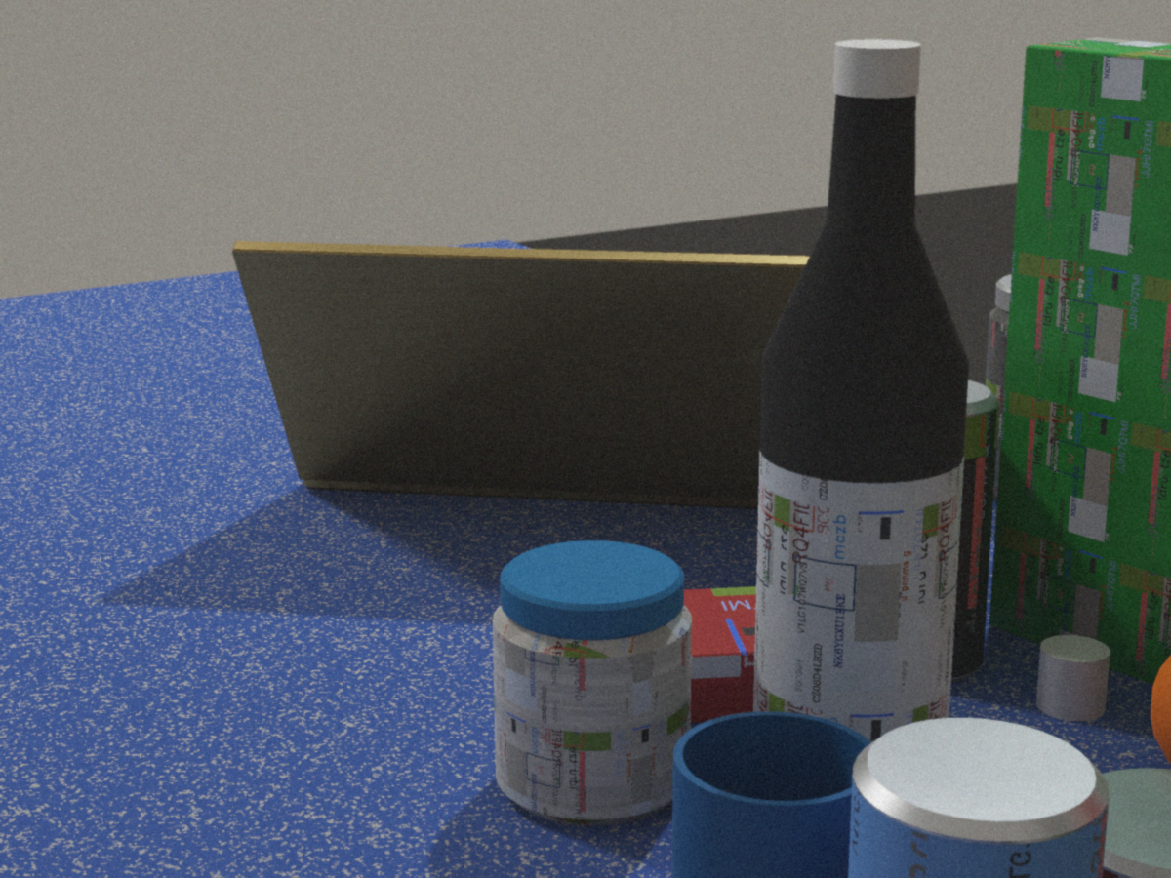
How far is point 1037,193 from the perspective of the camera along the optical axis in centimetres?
87.7

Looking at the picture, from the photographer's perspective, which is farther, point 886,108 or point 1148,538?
point 1148,538

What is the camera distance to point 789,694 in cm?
72.9

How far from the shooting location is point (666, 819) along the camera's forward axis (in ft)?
2.507

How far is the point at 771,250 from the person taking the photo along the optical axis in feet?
18.040

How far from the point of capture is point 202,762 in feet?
2.668

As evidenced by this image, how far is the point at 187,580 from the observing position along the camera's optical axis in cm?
101.1

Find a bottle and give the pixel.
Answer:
[863,436]

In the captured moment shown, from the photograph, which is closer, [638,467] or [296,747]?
[296,747]

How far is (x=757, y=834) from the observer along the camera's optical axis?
24.10 inches

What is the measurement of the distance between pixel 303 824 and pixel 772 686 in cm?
19.3

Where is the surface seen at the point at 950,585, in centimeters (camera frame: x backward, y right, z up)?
(-72.3, 13.7, -5.5)

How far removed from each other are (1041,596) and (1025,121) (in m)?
0.225

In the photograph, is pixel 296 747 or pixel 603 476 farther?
pixel 603 476

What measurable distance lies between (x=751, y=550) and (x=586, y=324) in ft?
0.506

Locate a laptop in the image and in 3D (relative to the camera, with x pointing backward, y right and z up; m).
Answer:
(519, 369), at (-1.052, -0.036, 0.038)

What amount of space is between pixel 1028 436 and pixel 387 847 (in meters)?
0.364

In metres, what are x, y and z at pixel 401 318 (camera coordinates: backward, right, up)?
(-1.033, -0.098, 0.064)

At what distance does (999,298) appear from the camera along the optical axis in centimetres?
109.5
